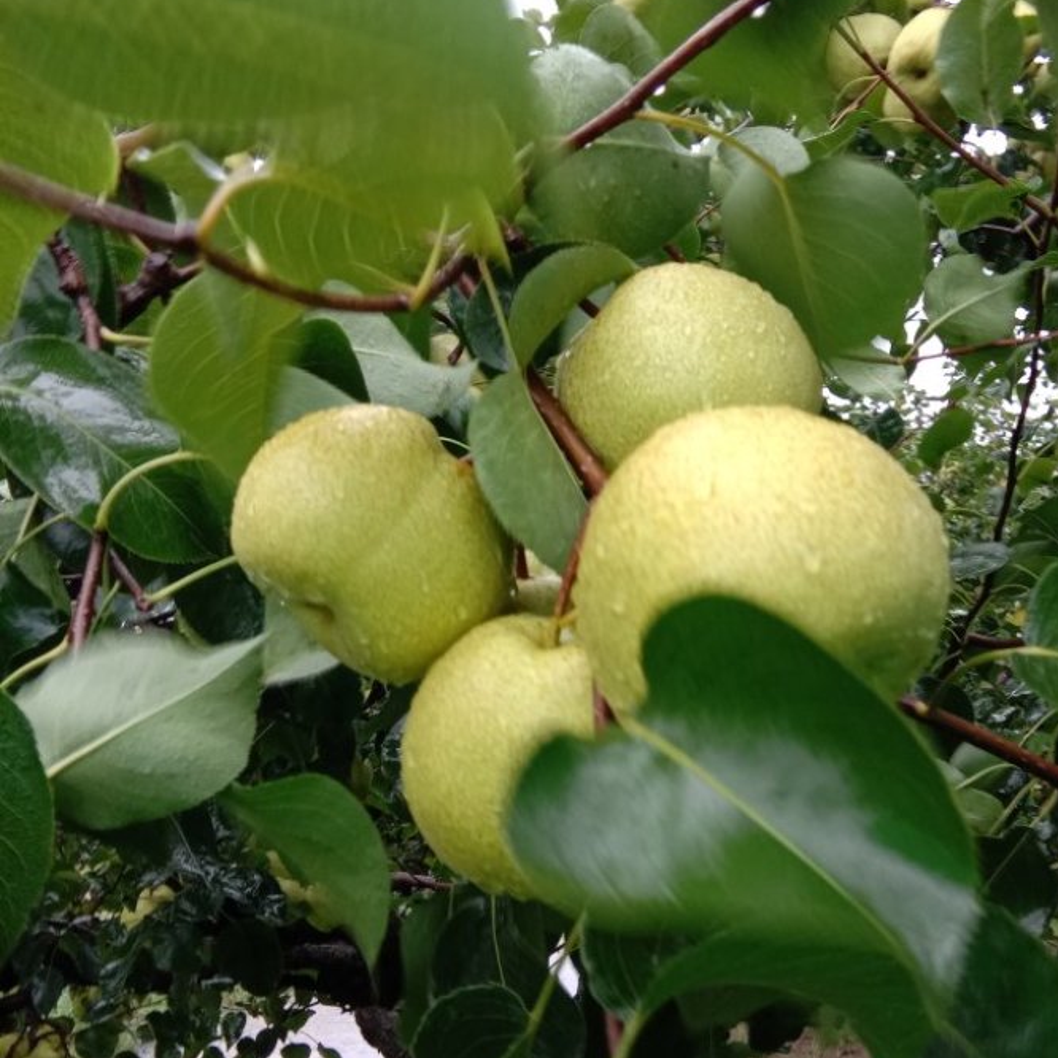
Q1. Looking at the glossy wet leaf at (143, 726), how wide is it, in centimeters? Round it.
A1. 6 cm

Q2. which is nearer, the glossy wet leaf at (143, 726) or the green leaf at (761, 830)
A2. The green leaf

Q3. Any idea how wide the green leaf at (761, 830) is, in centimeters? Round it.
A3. 7 cm

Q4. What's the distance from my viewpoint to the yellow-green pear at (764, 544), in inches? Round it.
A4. 14 in

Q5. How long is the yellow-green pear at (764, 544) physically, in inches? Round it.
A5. 3 in

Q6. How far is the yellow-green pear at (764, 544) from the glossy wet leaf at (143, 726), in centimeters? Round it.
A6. 18 cm

